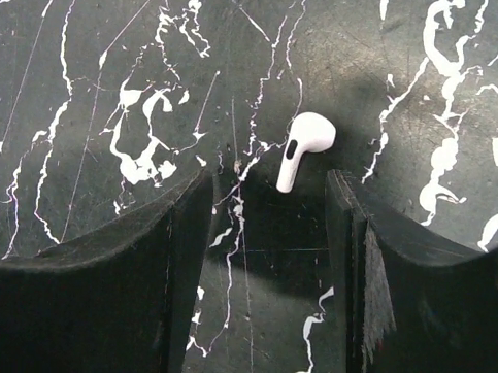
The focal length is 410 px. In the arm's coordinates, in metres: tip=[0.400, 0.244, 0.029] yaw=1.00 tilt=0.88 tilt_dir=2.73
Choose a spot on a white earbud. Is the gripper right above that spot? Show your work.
White earbud: pixel (311, 130)
Spot straight below the gripper: (274, 173)
Offset right in the picture: about 0.015 m
Offset up in the picture: about 0.017 m
Picture right, in the arm's axes = (cos(yaw), sin(yaw)) = (cos(1.00), sin(1.00)) = (0.540, 0.841)
Picture up, in the arm's axes = (-sin(yaw), cos(yaw)) = (-0.841, 0.540)
Move = offset right * picture right + offset up * picture up = 0.015 * (0.540, 0.841) + 0.017 * (-0.841, 0.540) = (-0.006, 0.022) m
Goal = tip + move = (0.400, 0.244) + (-0.006, 0.022) = (0.394, 0.266) m
Length of the move = sqrt((-0.006)^2 + 0.022^2) = 0.023 m
Lined up (within 0.02 m)? 0.023 >= 0.02, so no
